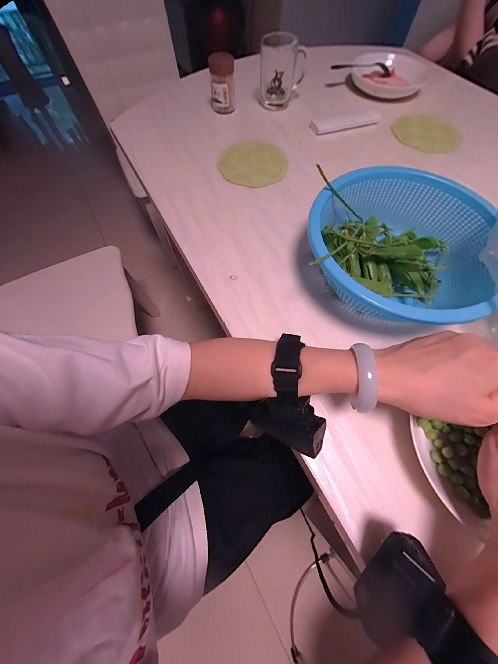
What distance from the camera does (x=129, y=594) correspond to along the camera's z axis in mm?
193

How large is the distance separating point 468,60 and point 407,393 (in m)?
1.018

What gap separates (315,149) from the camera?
1.641ft

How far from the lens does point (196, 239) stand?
1.185 feet

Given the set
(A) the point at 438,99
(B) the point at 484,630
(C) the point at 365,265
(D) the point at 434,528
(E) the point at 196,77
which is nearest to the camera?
(B) the point at 484,630

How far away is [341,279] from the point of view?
0.793 feet

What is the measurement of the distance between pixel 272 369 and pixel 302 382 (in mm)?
30

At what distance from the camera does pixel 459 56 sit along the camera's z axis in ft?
2.079

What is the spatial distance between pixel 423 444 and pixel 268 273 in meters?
0.265

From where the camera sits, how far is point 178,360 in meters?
0.235

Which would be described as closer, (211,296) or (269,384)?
(269,384)

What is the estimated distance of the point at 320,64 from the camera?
520 millimetres

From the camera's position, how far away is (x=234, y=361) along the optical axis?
22.4cm

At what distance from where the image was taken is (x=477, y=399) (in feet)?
0.545

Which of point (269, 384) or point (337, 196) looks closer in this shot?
point (269, 384)

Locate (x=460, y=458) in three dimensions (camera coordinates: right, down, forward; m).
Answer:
(0.202, 0.120, 0.221)

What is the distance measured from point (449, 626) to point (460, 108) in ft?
3.752

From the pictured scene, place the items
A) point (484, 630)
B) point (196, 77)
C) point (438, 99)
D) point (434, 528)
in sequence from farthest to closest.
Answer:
point (438, 99), point (196, 77), point (434, 528), point (484, 630)

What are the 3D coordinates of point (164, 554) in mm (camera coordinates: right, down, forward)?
(-130, 340, 354)

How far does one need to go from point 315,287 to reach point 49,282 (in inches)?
36.65

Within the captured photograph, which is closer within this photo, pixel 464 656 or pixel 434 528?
pixel 464 656

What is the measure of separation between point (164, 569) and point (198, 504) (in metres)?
0.089

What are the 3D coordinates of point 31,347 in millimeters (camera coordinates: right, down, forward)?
(-149, 11, 158)
